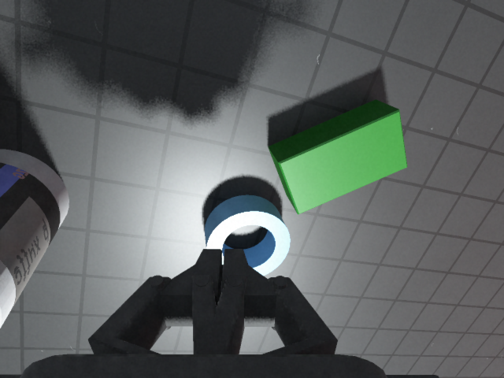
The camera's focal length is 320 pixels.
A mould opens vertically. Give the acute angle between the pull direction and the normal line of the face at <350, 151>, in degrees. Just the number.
0
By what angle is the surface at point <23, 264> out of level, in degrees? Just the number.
90
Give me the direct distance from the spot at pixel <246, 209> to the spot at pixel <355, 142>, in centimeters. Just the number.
6.7
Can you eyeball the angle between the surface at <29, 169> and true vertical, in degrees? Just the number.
1
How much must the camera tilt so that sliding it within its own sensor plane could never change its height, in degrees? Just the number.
30
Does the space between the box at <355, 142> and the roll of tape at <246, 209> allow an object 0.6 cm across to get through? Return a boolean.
true
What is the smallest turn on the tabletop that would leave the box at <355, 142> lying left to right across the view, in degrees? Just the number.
21
